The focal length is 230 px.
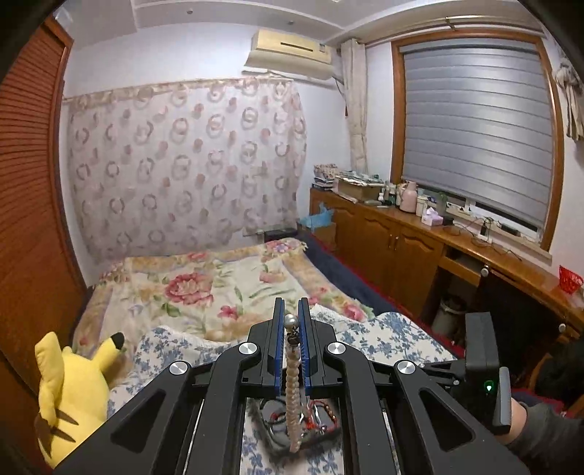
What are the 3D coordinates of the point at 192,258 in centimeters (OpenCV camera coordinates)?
(-61.5, 6.4, 130.1)

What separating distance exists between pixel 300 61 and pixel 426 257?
2007mm

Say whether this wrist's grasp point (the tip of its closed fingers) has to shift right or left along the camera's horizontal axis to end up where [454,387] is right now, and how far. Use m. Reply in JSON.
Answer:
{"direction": "right", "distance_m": 0.179}

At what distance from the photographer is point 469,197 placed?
4.180ft

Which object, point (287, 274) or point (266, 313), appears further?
point (287, 274)

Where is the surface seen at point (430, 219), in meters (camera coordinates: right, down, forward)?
(0.939, -0.194, 1.304)

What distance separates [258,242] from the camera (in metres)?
2.292

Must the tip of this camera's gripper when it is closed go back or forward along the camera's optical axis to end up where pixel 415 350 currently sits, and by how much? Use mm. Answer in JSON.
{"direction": "forward", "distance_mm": 268}

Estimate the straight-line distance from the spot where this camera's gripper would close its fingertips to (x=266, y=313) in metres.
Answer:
0.828

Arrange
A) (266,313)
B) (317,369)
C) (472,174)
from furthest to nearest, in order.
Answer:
(472,174) > (266,313) > (317,369)

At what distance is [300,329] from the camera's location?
10.0cm

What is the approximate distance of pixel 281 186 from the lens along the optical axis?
215.7 cm

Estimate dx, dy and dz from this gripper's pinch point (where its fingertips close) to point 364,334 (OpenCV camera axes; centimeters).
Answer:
(15.9, 15.4, 32.2)

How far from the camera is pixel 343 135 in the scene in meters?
2.247

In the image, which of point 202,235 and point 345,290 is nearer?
point 345,290

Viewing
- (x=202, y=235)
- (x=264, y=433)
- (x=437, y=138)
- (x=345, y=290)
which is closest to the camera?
(x=264, y=433)

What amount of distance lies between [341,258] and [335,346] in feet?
6.699

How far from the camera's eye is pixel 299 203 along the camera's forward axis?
235.7 centimetres

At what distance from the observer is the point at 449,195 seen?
1.447 meters

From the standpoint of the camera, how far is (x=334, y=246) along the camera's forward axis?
2101 mm

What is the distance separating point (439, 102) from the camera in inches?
49.35

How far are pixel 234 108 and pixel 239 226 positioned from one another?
1.129m

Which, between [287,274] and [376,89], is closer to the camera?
[287,274]

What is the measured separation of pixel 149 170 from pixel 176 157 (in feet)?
0.862

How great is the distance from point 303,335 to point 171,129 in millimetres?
2031

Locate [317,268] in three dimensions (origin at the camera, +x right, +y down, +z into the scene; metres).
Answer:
(0.148, 0.114, 1.286)

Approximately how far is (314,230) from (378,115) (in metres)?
1.323
